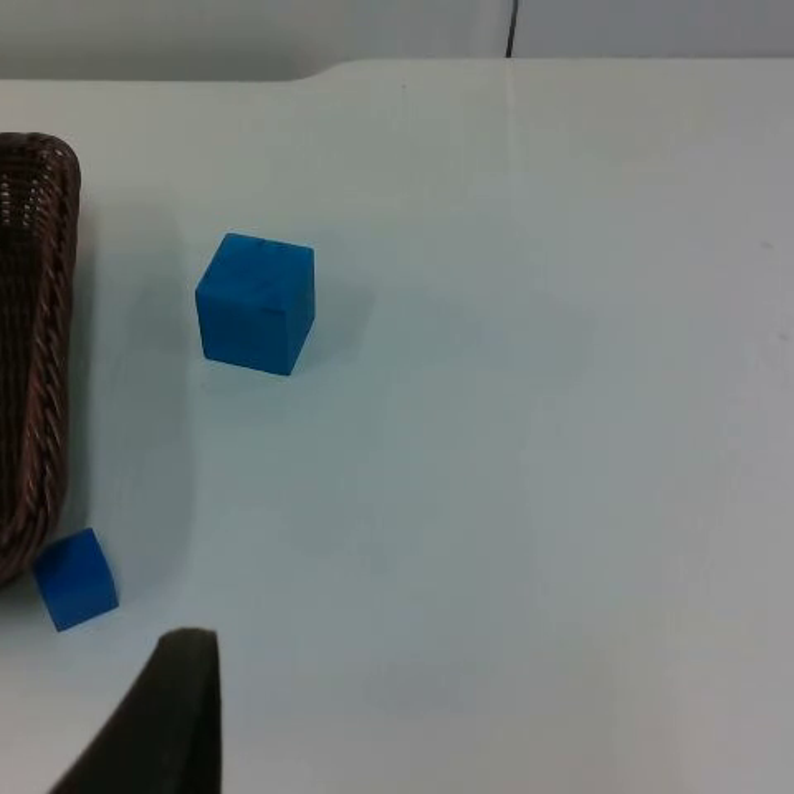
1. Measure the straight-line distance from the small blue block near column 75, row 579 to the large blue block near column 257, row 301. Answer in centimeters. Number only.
16.4
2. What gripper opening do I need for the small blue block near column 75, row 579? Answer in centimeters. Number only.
3.0
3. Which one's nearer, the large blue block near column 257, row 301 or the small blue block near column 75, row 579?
small blue block
